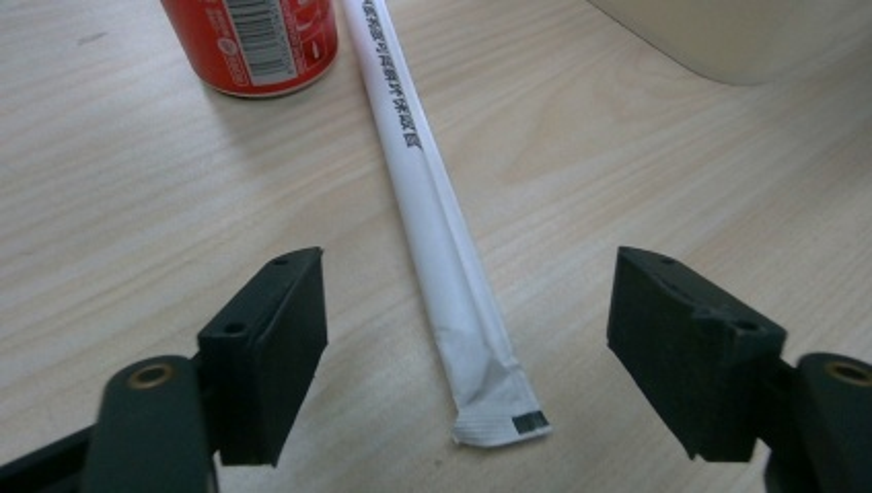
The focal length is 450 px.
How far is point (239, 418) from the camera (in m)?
0.067
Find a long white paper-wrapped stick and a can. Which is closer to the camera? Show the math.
Long white paper-wrapped stick: at (500, 418), depth ≈ 10.9 cm
Can: at (258, 44), depth ≈ 14.5 cm
Depths: 10.9 < 14.5
Closer: long white paper-wrapped stick
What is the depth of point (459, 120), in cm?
16.6
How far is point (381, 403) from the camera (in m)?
0.112
